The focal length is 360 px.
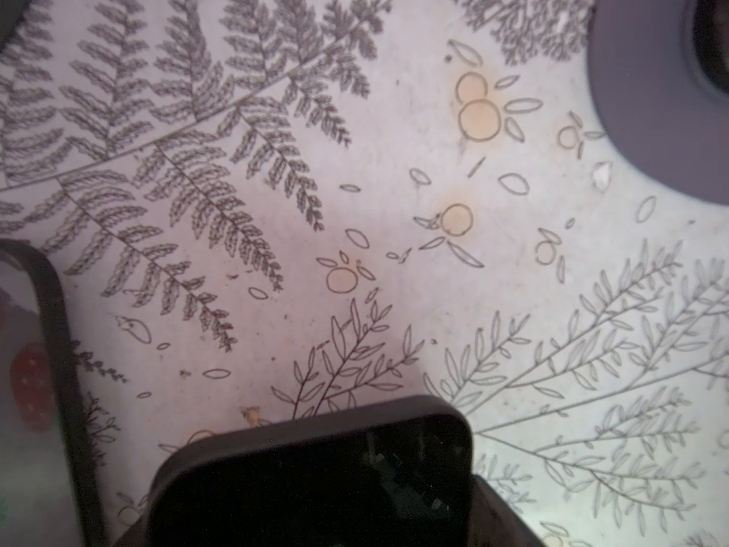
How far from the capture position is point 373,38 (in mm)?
91

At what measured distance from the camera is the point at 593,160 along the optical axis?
0.340 feet

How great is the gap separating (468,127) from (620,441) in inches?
3.82

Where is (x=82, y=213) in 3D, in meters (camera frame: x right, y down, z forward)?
(-0.070, -0.014, 0.082)

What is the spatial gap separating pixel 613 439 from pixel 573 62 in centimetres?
10.0

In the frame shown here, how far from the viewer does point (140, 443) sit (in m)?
0.088

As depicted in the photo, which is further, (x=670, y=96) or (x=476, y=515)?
(x=670, y=96)

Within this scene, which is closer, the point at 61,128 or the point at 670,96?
the point at 61,128

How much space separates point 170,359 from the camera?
0.290 feet

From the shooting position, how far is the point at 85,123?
81 mm

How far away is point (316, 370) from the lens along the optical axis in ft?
0.312

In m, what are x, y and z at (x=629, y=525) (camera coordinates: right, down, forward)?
(0.081, 0.073, 0.116)

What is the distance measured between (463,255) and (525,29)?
5.5 centimetres

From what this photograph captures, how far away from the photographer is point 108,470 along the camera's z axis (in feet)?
0.287

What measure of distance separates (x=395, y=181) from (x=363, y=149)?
1.1 centimetres

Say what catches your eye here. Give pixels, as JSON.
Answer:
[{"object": "phone", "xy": [310, 484]}]

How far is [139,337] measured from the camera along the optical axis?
0.284 feet
